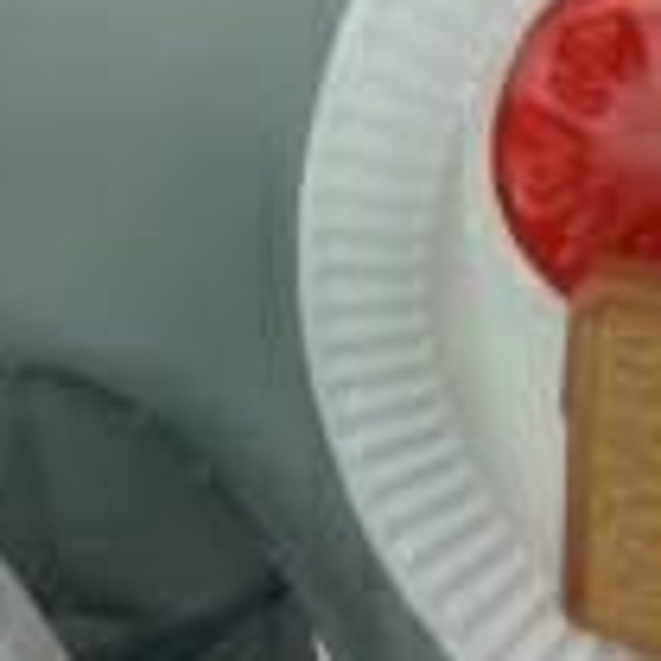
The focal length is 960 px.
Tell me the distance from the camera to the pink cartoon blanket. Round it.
I can't see the pink cartoon blanket here.

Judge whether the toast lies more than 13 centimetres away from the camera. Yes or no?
yes

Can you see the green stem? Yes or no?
no

